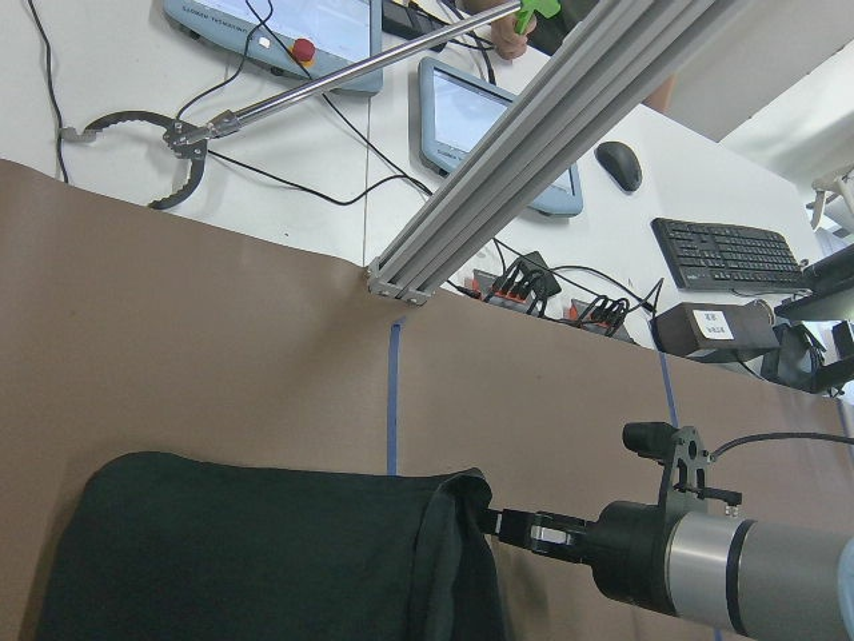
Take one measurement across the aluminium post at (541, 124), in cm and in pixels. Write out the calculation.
Real size ≈ 6.7 cm
Endpoints: (516, 96), (576, 162)
Size in pixels = √((576 - 516)² + (162 - 96)²) = 89 px
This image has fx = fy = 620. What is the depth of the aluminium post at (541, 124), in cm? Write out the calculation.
Distance from the camera = focal length × real size / size in pixels = 620 × 6.7 / 89 = 46.7 cm
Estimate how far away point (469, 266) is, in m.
0.858
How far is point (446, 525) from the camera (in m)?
0.542
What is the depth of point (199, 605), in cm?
43.2
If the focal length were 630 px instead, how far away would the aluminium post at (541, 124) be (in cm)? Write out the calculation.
Distance from the camera = focal length × real size / size in pixels = 630 × 6.7 / 89 = 47.4 cm
